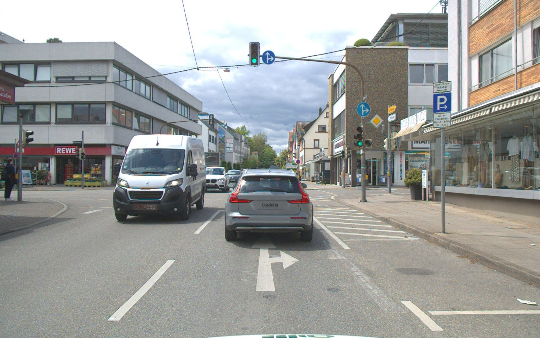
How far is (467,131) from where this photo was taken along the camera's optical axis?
56.2 ft

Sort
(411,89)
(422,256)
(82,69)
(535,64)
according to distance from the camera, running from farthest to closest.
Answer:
1. (82,69)
2. (411,89)
3. (535,64)
4. (422,256)

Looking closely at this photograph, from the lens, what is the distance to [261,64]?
65.0 ft

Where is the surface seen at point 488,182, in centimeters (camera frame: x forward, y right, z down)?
(1501, 709, 52)

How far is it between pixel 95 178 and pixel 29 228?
30682 millimetres

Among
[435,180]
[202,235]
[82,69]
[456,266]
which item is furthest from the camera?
[82,69]

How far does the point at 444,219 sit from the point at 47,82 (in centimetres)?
4015

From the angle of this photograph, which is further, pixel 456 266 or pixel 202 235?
pixel 202 235

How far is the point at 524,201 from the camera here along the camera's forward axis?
11814mm

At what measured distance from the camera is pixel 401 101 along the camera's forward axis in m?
37.0

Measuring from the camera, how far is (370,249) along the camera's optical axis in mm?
8764

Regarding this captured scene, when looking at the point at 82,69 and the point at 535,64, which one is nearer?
the point at 535,64

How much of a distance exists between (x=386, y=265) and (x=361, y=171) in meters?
32.9

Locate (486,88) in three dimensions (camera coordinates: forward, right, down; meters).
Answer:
(18.73, 8.74, -3.04)

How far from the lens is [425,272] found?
6.81 metres

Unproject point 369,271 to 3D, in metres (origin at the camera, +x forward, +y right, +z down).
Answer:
(6.99, 1.46, 1.54)

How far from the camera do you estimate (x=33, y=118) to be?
46881 millimetres

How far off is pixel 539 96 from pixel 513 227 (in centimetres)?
297

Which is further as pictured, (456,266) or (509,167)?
(509,167)

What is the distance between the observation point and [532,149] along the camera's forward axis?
12.5 m

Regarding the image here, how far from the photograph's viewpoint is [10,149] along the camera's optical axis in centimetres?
4169

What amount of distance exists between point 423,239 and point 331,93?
124 feet

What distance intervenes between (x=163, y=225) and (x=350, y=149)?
26535mm
